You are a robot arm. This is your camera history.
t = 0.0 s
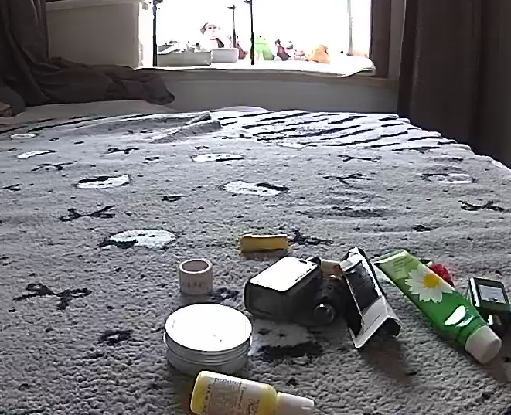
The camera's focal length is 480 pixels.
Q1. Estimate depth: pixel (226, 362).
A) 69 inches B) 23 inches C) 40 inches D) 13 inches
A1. D) 13 inches

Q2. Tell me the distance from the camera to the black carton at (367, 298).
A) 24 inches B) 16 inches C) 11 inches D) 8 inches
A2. B) 16 inches

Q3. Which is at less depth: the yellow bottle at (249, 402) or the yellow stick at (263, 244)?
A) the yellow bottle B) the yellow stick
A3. A) the yellow bottle

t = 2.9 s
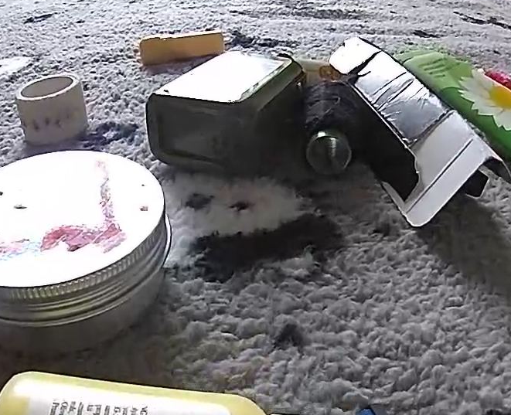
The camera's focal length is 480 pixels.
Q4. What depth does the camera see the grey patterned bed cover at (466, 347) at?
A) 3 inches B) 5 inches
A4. B) 5 inches

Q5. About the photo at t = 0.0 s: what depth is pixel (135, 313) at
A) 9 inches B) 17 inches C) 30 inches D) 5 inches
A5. B) 17 inches

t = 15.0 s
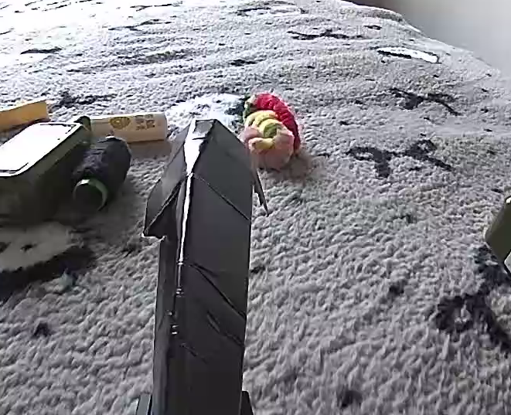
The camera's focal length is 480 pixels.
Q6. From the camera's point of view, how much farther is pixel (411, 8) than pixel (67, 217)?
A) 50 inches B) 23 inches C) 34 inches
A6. A) 50 inches

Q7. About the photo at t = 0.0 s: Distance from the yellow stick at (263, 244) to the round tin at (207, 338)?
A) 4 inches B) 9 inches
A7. B) 9 inches

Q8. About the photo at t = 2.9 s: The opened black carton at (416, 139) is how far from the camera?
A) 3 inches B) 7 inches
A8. B) 7 inches

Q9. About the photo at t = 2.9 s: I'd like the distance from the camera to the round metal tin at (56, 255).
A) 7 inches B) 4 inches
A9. B) 4 inches

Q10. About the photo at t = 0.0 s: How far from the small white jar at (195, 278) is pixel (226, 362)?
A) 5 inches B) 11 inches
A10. A) 5 inches

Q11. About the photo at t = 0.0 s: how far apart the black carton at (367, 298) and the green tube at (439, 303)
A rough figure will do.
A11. 3 inches.

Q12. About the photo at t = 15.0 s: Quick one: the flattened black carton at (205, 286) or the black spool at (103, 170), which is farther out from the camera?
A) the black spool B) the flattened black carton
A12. A) the black spool

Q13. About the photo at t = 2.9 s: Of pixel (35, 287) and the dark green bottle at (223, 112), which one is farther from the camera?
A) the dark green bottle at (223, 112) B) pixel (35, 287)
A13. A) the dark green bottle at (223, 112)

